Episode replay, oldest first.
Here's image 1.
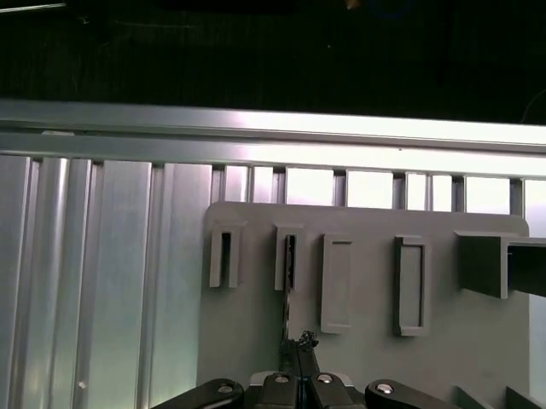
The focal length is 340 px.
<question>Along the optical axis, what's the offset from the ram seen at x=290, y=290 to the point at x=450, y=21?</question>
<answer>33.7in</answer>
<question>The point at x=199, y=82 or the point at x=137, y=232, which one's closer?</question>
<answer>the point at x=137, y=232</answer>
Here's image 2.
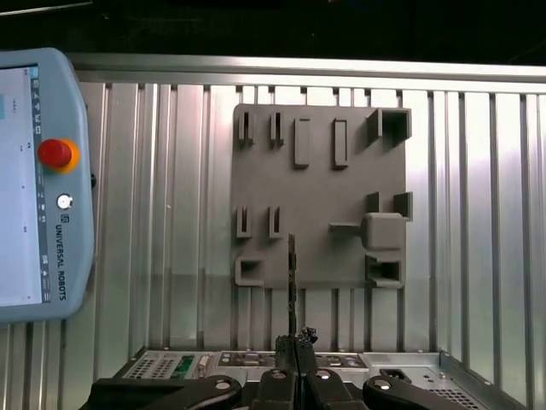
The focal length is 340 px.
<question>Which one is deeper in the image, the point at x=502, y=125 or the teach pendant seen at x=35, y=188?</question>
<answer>the point at x=502, y=125</answer>
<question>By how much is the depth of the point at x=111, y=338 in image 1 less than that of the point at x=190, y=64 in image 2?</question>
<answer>7.8in</answer>
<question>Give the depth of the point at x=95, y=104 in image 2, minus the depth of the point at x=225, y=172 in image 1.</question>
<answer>7.2in</answer>
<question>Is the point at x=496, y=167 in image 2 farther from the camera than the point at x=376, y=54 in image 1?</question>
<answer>no</answer>
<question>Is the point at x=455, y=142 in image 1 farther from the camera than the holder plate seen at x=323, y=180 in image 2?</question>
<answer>no</answer>
